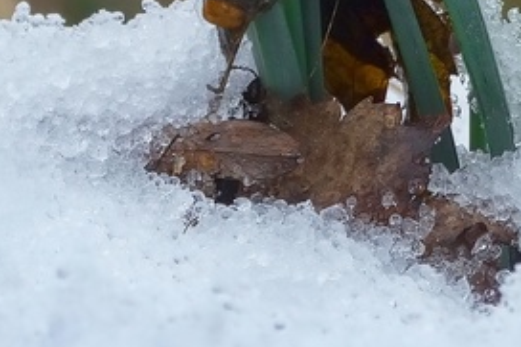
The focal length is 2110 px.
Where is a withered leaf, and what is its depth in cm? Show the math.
Position in the image: (357, 158)
Edges: (274, 121), (430, 165)
Size in the image = √((430 − 274)² + (165 − 121)²) = 162 px
Real size ≈ 2.4 cm
Depth = focal length × real size / size in the image = 2110 × 2.4 / 162 = 31.3 cm
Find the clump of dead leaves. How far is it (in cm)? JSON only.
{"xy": [355, 79], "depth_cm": 32.3}
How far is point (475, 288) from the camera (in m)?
0.302
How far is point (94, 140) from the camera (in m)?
0.320
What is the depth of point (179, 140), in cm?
31.5
